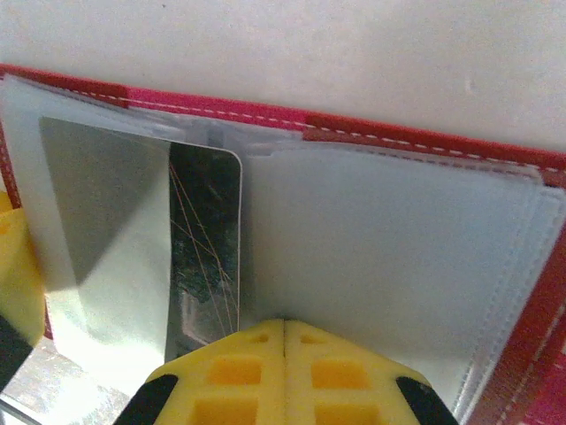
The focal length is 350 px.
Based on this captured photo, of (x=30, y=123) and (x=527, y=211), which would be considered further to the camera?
(x=30, y=123)

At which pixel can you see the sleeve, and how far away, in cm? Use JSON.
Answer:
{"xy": [389, 257], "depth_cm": 7.5}

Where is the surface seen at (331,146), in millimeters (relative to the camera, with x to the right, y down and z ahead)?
(10, -13, 71)

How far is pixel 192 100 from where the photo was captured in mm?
79

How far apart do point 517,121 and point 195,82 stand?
0.219 ft

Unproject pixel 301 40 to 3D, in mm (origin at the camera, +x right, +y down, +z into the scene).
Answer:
(4, -35, 69)

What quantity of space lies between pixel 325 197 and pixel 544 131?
41mm

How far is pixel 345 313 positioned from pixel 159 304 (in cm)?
5.5

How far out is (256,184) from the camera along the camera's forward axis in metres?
0.079

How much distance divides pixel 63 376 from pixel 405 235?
17.0 centimetres

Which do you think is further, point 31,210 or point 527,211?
point 31,210

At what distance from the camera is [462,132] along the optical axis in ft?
0.214

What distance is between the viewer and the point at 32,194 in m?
0.102

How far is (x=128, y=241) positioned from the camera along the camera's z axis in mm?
97

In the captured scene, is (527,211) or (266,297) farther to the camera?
(266,297)

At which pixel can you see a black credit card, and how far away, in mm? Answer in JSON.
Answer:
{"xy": [208, 235], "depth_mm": 87}

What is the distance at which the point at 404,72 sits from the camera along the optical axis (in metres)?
0.065

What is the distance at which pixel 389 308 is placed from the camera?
0.080 metres

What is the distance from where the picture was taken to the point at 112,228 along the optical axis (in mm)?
96
